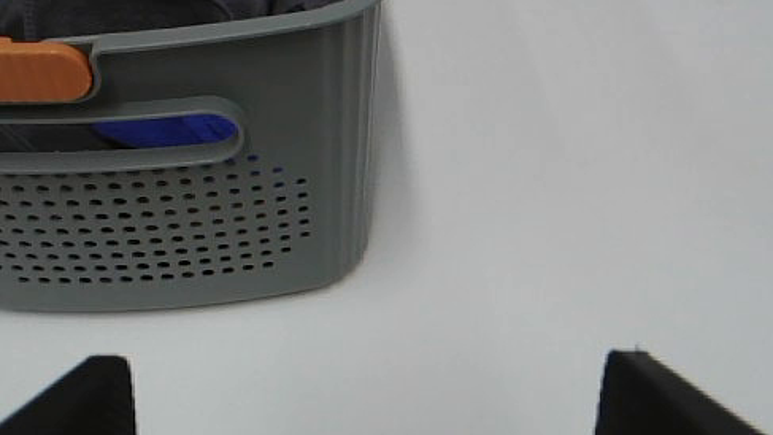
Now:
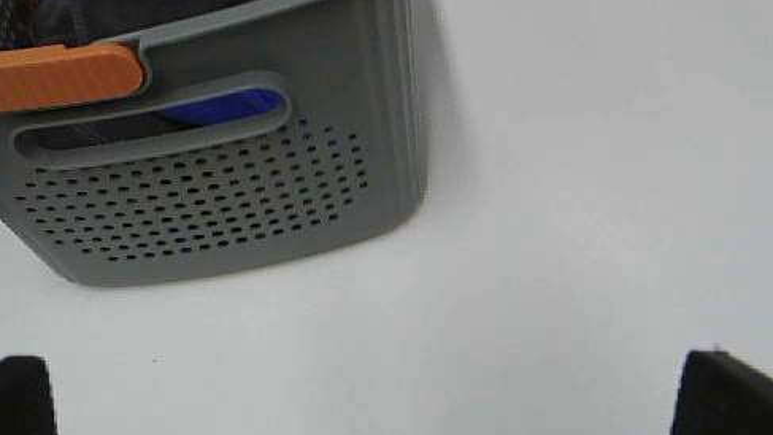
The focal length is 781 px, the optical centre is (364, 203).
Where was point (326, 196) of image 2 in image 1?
[264, 240]
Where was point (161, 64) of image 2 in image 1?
[111, 73]
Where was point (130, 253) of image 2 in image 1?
[44, 275]
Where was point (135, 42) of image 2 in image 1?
[88, 46]
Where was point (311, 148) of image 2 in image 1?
[257, 187]
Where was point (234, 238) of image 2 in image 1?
[159, 274]
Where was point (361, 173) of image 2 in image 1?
[303, 221]
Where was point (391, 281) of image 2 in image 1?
[319, 337]
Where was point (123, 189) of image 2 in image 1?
[48, 204]
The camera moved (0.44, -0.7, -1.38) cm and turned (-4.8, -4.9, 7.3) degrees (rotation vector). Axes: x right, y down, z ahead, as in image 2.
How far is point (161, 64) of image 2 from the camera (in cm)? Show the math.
Match in image 1: (111, 73)
Lens distortion: small
Corrected for the turn = (111, 73) rotated by (4.8, 4.9, -7.3) degrees = (161, 38)
Parallax in y = 38 - 64 = -26 px
Pixels from centre = 38 - 203 = -165 px
Depth = (focal length * move down - pixels from centre * move ahead) / parallax = (781 * (-0.7) - (-165) * (-1.38)) / (-26) = (-546.7 - 227.7) / (-26) = -774.4 / (-26) = 29.8 cm
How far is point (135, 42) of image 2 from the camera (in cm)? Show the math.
Match in image 1: (88, 46)
Lens distortion: small
Corrected for the turn = (88, 46) rotated by (4.8, 4.9, -7.3) degrees = (135, 14)
Parallax in y = 14 - 42 = -28 px
Pixels from centre = 14 - 203 = -189 px
Depth = (focal length * move down - pixels from centre * move ahead) / parallax = (781 * (-0.7) - (-189) * (-1.38)) / (-28) = (-546.7 - 260.82) / (-28) = -807.52 / (-28) = 28.8 cm
